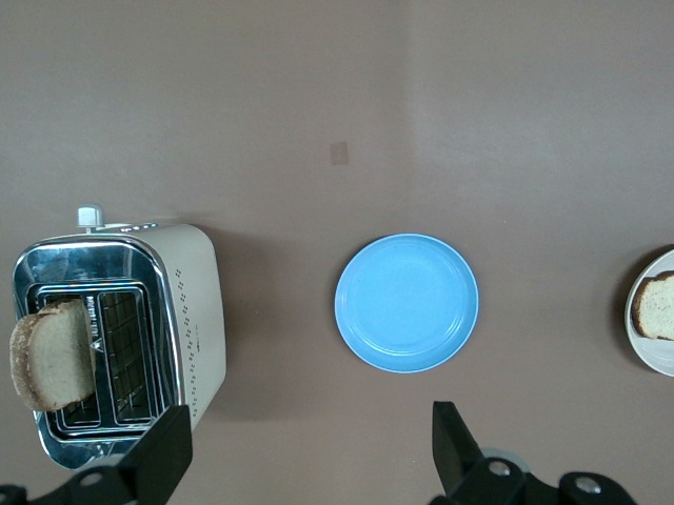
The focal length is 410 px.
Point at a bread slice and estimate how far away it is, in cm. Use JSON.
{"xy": [53, 368], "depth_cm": 37.8}
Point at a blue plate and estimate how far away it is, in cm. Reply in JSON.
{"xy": [405, 299], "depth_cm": 57.5}
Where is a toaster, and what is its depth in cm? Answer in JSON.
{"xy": [145, 281], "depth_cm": 39.0}
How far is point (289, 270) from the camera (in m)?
0.573
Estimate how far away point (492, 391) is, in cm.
60.6
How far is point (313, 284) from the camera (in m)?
0.577
